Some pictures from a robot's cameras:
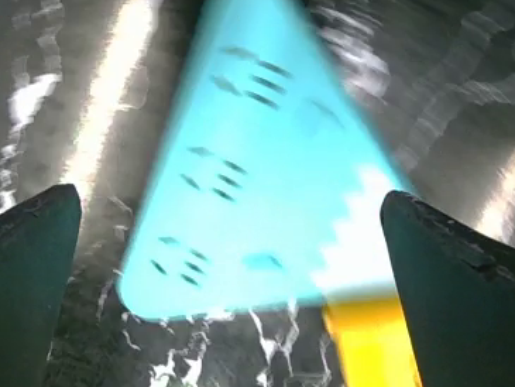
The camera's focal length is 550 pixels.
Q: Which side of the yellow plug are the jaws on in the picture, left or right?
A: left
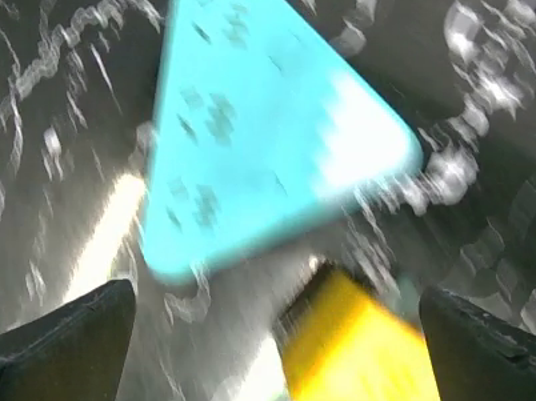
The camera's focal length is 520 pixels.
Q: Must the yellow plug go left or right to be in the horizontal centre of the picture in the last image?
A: left
